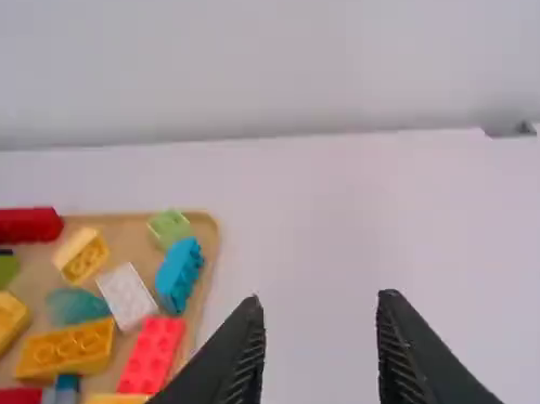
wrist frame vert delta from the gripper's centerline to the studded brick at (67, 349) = 0.188 meters down
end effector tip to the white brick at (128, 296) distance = 0.319 meters
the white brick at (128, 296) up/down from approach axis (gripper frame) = 0.186 meters down
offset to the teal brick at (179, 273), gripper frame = 0.118 meters to the left, 0.166 meters down, 0.206 meters forward
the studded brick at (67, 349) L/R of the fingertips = left
